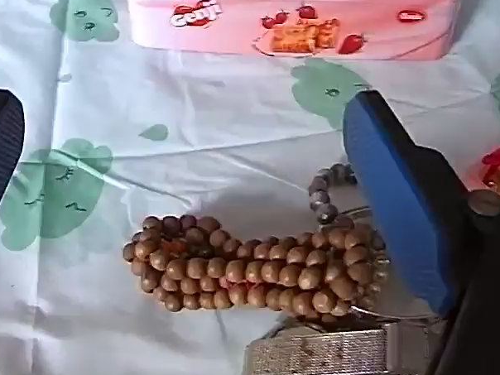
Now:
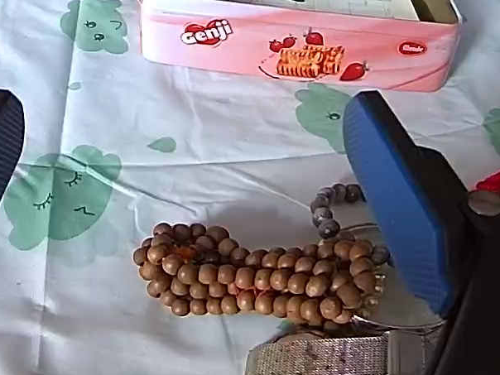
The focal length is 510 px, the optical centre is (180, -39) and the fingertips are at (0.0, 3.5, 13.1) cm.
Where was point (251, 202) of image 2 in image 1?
[247, 187]
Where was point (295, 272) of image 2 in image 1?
[287, 264]
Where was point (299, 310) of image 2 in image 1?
[291, 304]
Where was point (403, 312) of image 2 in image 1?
[405, 301]
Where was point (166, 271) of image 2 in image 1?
[155, 267]
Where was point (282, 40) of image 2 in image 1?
[274, 17]
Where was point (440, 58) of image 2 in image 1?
[441, 24]
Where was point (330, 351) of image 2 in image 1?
[327, 347]
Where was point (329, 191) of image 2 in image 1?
[327, 173]
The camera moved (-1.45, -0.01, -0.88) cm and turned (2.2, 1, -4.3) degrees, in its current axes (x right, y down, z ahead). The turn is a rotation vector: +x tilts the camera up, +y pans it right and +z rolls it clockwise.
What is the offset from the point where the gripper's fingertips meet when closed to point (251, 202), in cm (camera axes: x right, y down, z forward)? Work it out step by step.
Match in image 1: (247, 187)
Lens distortion: too large to triangulate
Depth ≈ 21.1 cm
Right of the camera ≈ 3.2 cm
Down from the camera ≈ 10.9 cm
From the fingertips = (right, down, depth) - fingertips = (3.2, 10.9, 21.1) - (0.0, 3.5, 13.1) = (3.2, 7.4, 8.0) cm
Would the fingertips close on that exact spot? no
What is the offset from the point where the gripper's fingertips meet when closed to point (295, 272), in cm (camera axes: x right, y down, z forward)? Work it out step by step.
Match in image 1: (287, 264)
Lens distortion: too large to triangulate
Depth ≈ 14.6 cm
Right of the camera ≈ 3.9 cm
Down from the camera ≈ 10.5 cm
From the fingertips = (right, down, depth) - fingertips = (3.9, 10.5, 14.6) - (0.0, 3.5, 13.1) = (3.9, 7.0, 1.5) cm
Would the fingertips close on that exact spot? no
